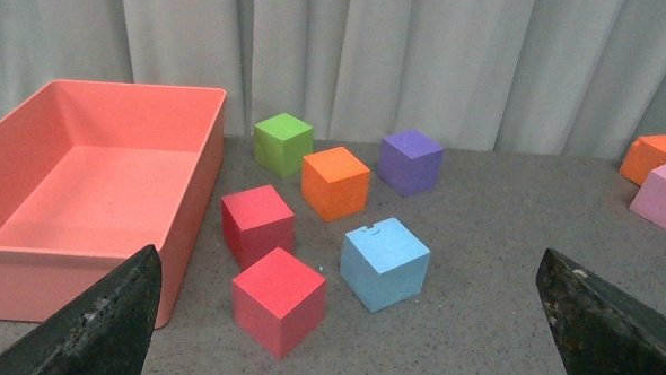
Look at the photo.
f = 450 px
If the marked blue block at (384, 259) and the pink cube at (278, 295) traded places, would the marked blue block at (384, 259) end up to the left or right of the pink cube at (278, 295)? left
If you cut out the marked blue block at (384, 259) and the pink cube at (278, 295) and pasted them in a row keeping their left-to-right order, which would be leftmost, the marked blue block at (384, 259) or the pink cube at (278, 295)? the pink cube
